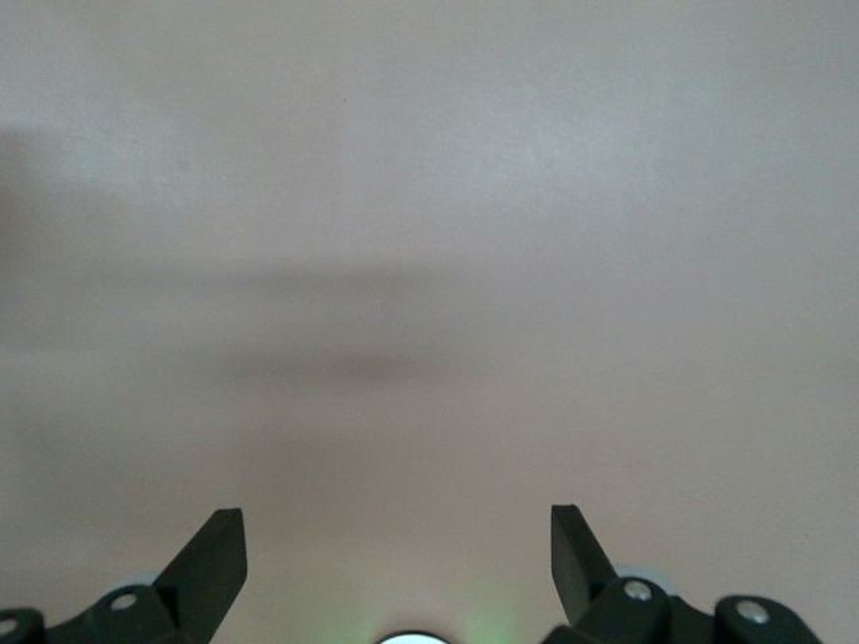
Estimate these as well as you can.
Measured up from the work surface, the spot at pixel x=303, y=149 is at 0.0 centimeters.
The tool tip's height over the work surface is 43.2 centimeters.
